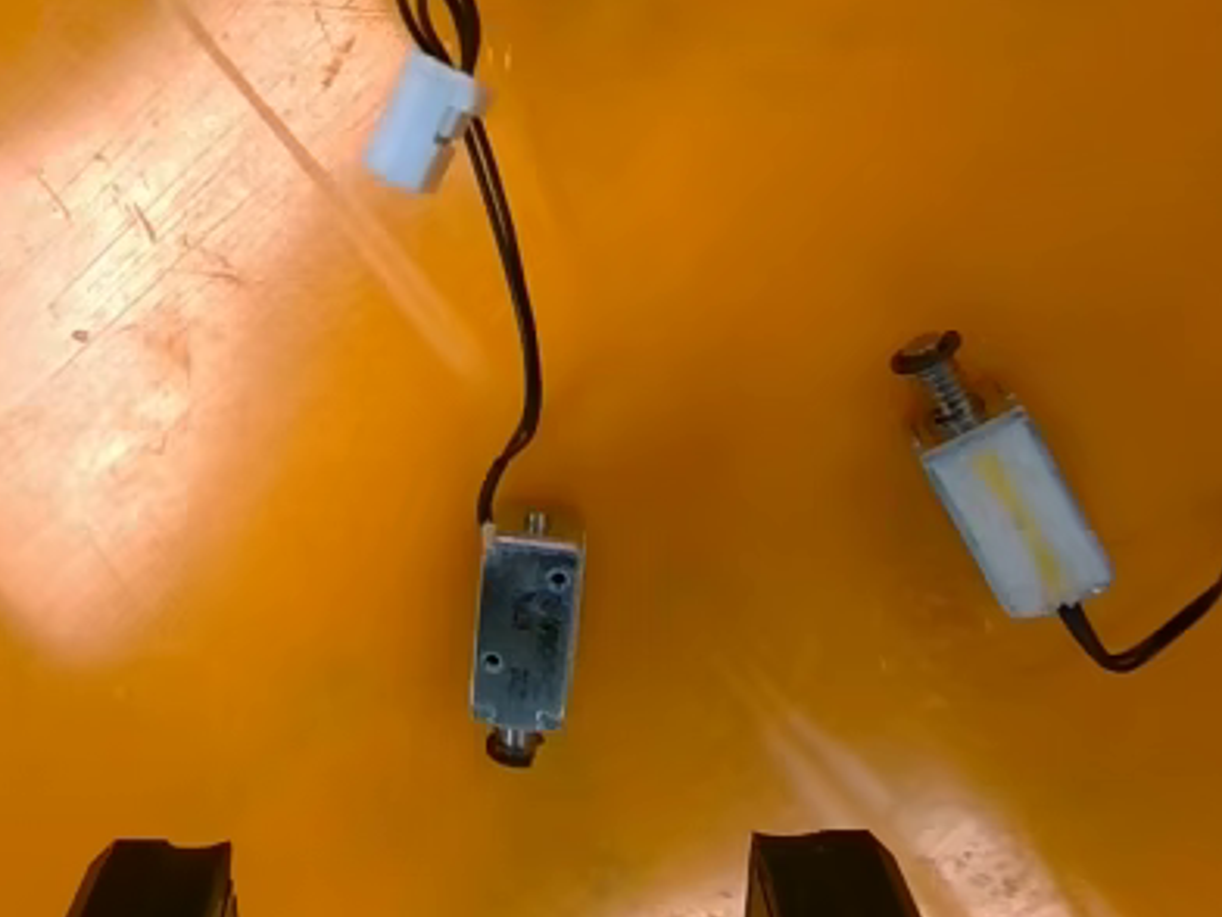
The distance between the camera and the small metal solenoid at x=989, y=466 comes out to 11.5 centimetres.
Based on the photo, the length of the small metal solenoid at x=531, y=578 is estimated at 2.8 centimetres.
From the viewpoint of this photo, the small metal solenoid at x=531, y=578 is 12.4 centimetres away.
